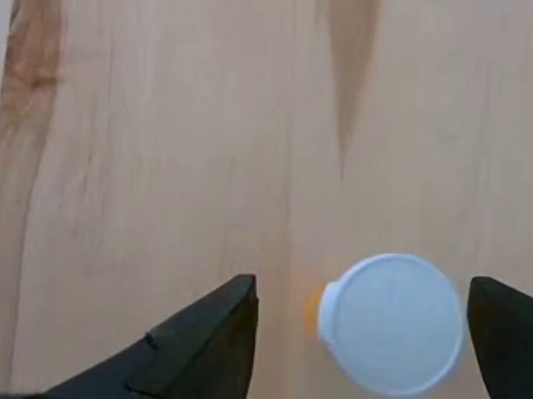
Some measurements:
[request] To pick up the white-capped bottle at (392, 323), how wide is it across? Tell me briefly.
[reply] 2.6 centimeters or so.
